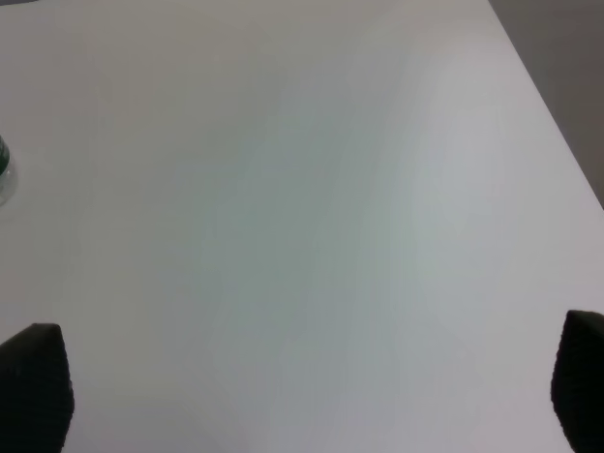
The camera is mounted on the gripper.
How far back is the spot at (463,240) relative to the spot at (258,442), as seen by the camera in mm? About 82 mm.
